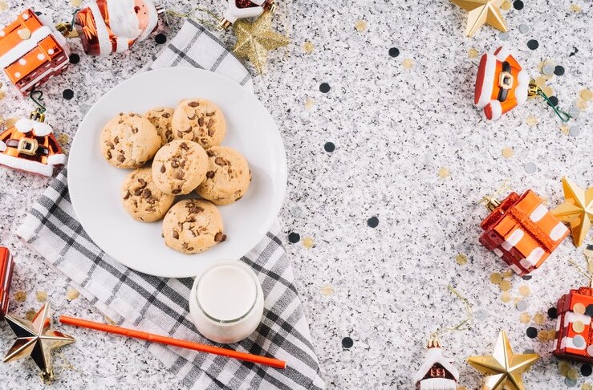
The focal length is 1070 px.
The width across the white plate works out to nineteen centimetres.
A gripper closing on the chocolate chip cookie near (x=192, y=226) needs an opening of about five centimetres.
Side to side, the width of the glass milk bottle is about six centimetres.
